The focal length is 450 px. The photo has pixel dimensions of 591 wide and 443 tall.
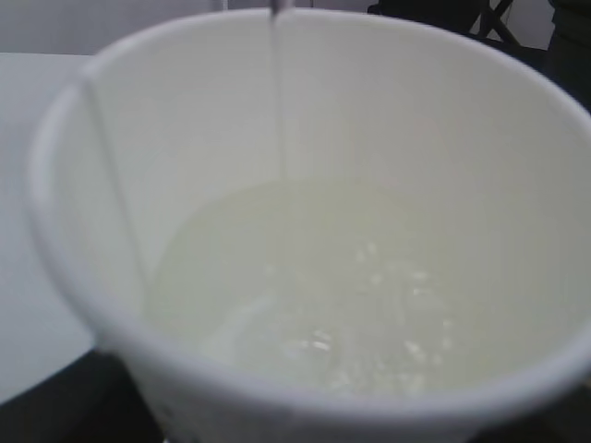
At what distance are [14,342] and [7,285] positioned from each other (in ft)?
0.145

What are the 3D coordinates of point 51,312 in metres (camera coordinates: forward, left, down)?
(0.250, 0.133, 0.058)

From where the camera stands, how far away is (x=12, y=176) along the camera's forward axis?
1.157 ft

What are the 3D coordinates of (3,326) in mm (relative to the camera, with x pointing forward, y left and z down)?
(241, 154, 63)

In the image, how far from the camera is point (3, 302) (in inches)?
9.99

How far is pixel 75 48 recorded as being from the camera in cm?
70.5

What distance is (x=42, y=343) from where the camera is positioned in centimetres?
23.4

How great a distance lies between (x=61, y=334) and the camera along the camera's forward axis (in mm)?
239

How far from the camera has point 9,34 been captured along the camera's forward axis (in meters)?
0.664

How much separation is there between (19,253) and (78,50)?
0.528m

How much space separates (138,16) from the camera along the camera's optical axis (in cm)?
72.5

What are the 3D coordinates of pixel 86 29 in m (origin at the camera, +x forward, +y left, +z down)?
(0.705, 0.322, -0.272)

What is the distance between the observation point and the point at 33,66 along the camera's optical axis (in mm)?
536

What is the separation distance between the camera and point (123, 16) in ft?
2.353
